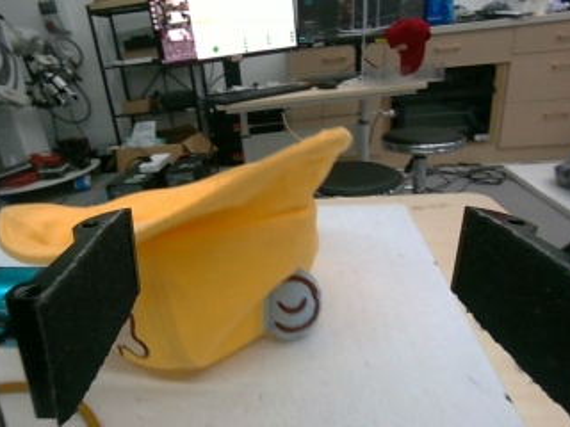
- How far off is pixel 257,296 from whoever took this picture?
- around 0.203 m
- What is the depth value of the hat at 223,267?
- around 0.192 m
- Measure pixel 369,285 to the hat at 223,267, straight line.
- around 0.138 m
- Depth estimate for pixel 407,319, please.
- around 0.253 m
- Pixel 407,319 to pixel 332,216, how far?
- around 0.173 m
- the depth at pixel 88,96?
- around 3.101 m
